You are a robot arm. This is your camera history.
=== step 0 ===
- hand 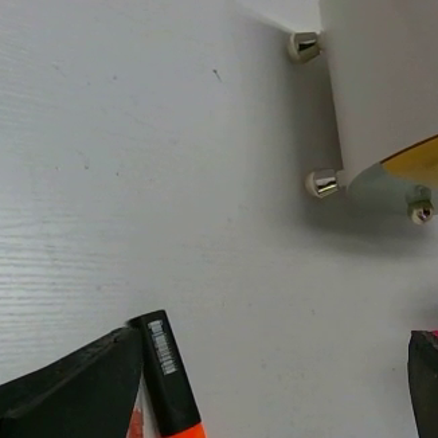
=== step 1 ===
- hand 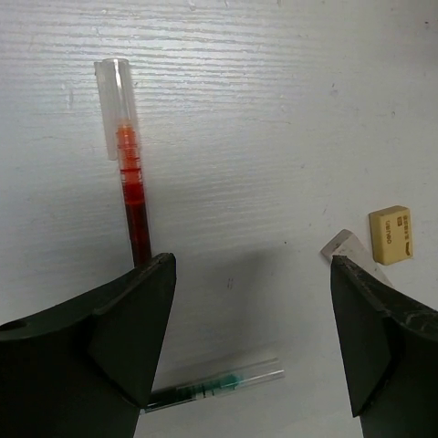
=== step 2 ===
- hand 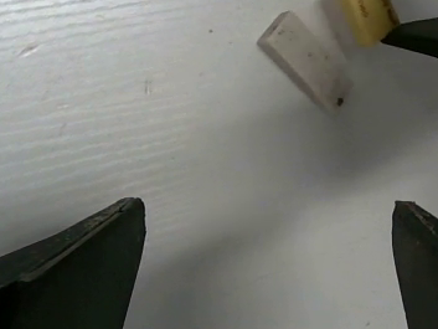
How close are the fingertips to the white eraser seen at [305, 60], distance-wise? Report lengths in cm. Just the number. 11.4
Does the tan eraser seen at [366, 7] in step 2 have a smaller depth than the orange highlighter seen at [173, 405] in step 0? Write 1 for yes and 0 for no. 1
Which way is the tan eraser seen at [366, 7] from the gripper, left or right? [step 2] right
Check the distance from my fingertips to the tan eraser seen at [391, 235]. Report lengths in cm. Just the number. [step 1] 10.6
